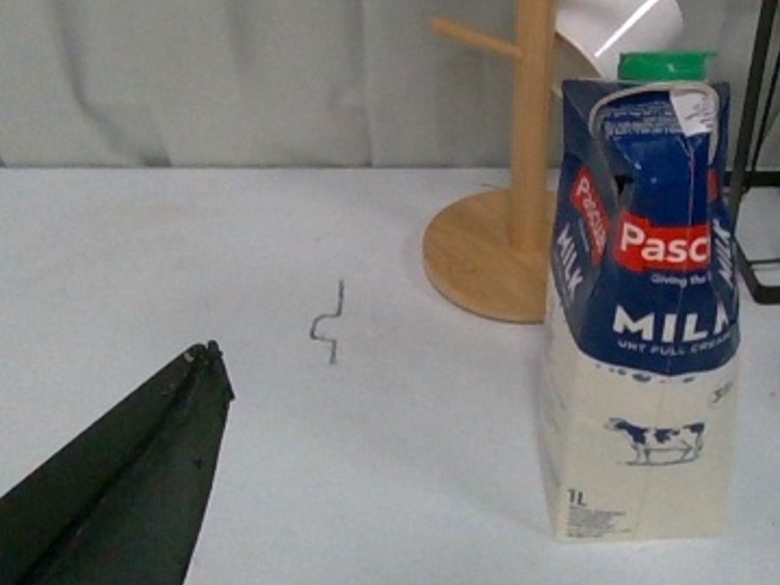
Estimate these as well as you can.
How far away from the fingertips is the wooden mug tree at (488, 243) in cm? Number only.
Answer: 43.0
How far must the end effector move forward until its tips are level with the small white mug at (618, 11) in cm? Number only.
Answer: 37.3
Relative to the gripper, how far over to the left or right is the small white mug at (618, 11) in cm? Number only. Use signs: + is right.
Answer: 6.4
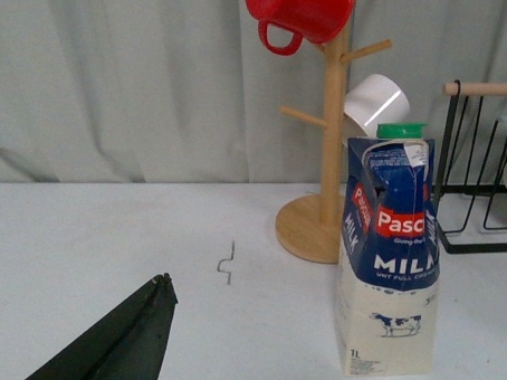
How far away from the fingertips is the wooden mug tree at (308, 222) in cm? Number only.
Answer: 42.8
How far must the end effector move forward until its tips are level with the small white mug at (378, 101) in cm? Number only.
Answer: 37.3
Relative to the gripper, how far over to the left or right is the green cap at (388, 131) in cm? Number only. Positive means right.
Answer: 4.5
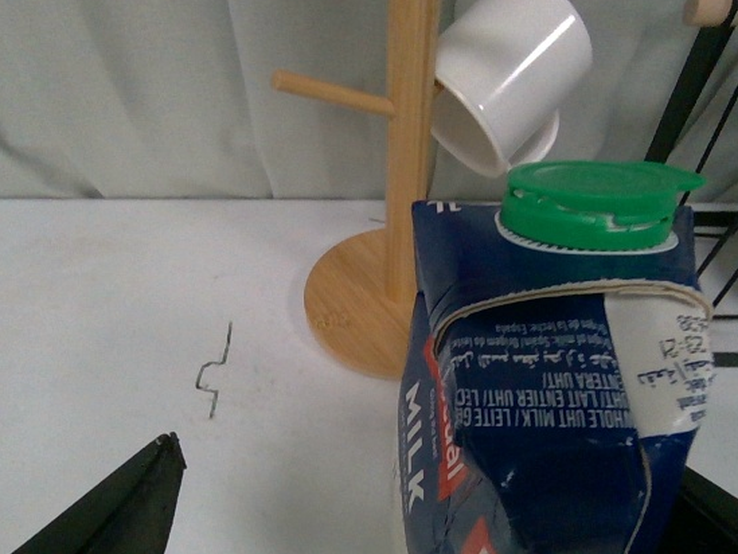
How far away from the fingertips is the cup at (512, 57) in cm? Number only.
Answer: 20.8
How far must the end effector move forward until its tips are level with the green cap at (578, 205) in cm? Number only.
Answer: 0.9
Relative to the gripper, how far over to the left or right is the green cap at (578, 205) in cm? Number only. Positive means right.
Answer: 3.0
